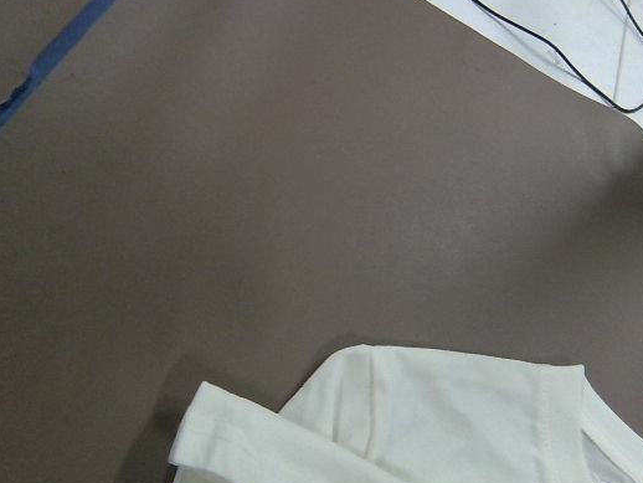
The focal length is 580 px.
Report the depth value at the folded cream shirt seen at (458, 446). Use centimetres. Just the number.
28.5
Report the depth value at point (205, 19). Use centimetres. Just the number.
33.2
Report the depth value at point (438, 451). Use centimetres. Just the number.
28.0
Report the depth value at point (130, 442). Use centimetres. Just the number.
24.0
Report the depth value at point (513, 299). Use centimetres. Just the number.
33.1
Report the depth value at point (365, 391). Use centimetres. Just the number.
27.9
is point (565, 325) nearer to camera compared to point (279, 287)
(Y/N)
N
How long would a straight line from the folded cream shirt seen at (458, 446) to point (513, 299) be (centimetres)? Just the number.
9.2
